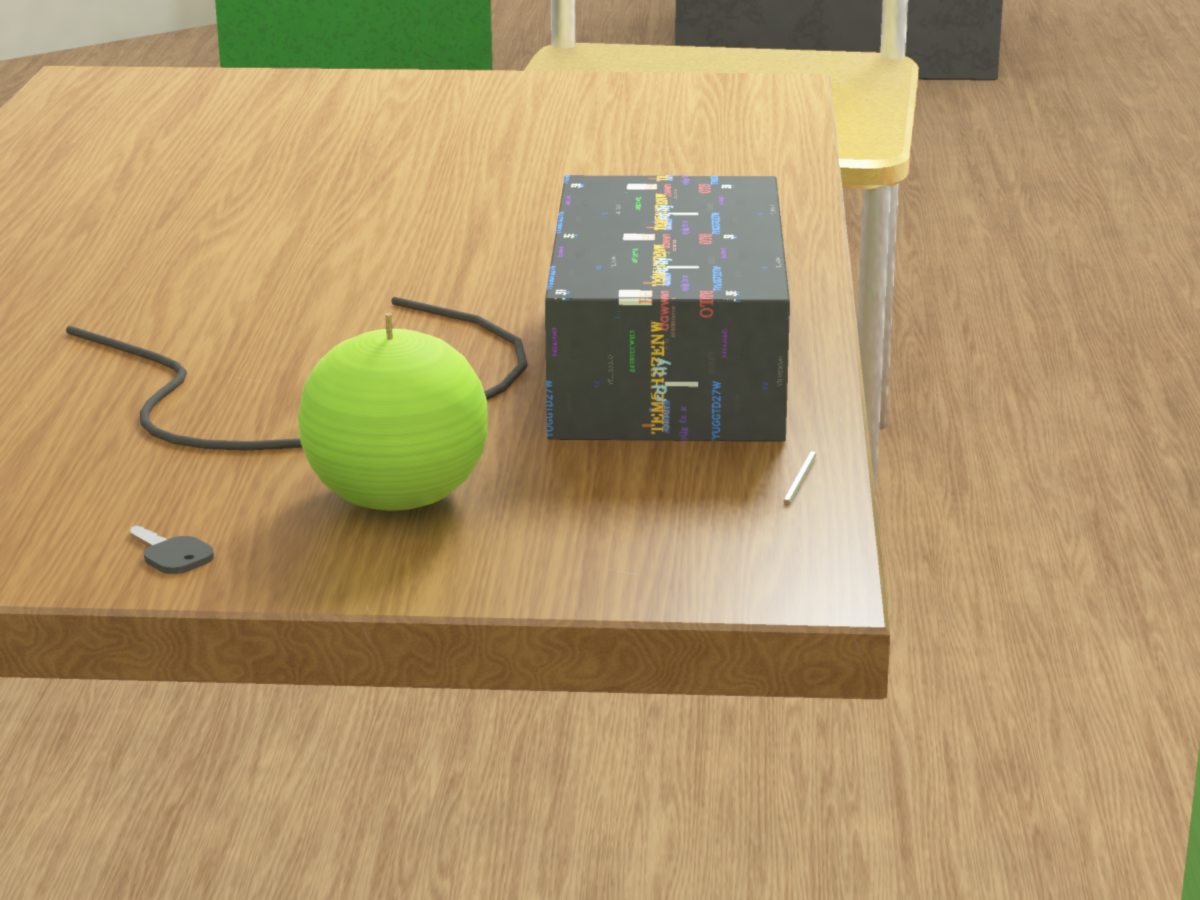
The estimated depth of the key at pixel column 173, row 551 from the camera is 34.8 in.
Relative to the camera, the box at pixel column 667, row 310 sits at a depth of 37.6 in.
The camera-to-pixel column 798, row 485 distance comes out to 36.8 in.
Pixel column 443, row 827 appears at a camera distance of 81.2 in.
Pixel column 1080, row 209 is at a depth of 141.1 in.
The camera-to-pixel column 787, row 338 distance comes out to 37.7 in.
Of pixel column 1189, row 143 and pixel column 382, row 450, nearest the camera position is pixel column 382, row 450.
